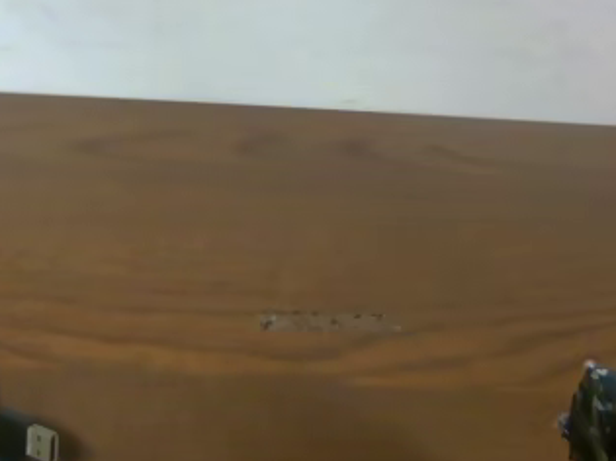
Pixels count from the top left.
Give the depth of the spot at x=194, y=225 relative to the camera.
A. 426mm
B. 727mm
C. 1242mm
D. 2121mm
A. 426mm
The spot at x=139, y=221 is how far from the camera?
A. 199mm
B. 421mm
B. 421mm
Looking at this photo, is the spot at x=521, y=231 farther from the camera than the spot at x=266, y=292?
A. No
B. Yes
B. Yes
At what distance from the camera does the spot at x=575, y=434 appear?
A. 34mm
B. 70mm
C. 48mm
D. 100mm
D. 100mm
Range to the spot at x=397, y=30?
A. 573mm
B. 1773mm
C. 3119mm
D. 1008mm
A. 573mm
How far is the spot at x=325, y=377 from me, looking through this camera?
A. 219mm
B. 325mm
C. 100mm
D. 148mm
B. 325mm
